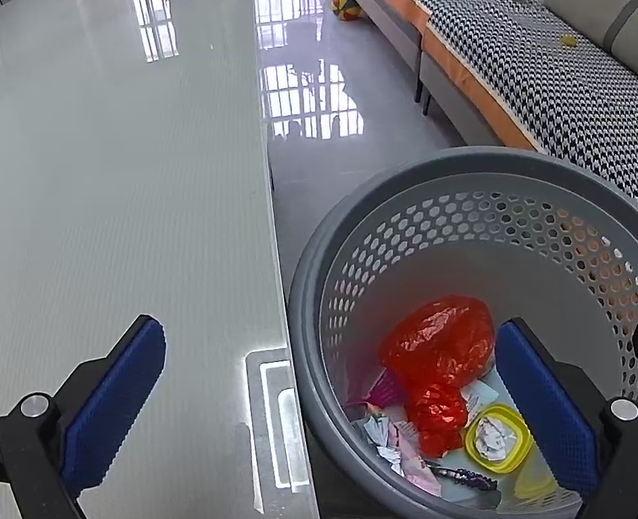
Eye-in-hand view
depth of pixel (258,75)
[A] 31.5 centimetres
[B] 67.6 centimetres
A
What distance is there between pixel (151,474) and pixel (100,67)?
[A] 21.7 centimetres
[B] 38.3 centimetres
B
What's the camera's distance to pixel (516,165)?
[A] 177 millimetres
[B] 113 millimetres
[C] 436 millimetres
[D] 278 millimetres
D
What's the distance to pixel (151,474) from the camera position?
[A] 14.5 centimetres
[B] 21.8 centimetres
A
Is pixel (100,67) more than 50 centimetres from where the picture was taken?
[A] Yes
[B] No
B
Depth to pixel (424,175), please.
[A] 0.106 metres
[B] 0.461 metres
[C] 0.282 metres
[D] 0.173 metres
C
